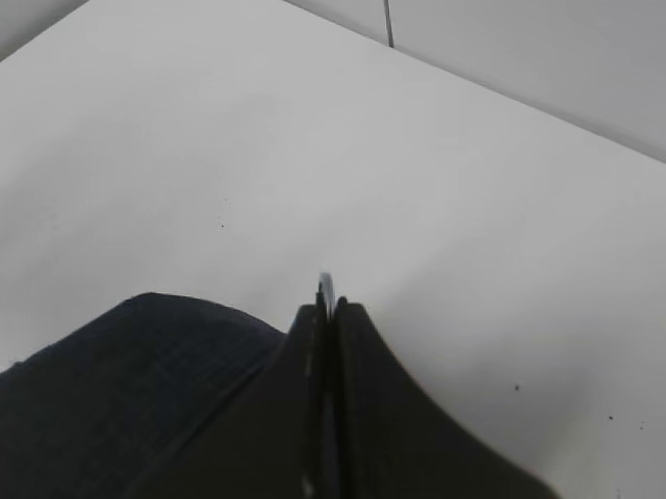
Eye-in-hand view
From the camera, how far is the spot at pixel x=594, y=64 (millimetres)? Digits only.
338
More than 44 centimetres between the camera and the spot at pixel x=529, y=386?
No.
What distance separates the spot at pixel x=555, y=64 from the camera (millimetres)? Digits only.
361
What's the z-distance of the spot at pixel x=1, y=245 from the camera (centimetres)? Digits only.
45.4
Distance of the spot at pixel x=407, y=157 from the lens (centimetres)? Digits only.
39.9
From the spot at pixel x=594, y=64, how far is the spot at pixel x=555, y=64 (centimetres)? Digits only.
2.9
